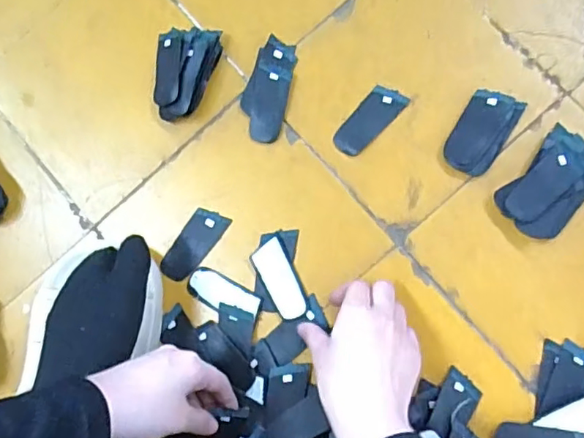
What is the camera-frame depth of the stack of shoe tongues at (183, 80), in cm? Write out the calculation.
Edges: (174, 28), (174, 121)
Physical span parallel to the image plane ~ 8.7 cm
Apparent span = 121 - 28 = 93 px
Focal length ~ 560 px
Distance = focal length * physical span / apparent span = 560 * 8.7 / 93 = 52.4 cm
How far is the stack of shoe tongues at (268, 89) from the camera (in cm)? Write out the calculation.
Edges: (277, 38), (254, 141)
Physical span parallel to the image plane ~ 9.8 cm
Apparent span = sqrt((277 - 254)**2 + (141 - 38)**2) = 106 px
Distance = focal length * physical span / apparent span = 560 * 9.8 / 106 = 51.8 cm
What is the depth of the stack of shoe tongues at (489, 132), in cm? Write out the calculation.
Edges: (504, 94), (459, 171)
Physical span parallel to the image plane ~ 7.9 cm
Apparent span = sqrt((504 - 459)**2 + (171 - 94)**2) = 89 px
Distance = focal length * physical span / apparent span = 560 * 7.9 / 89 = 49.7 cm
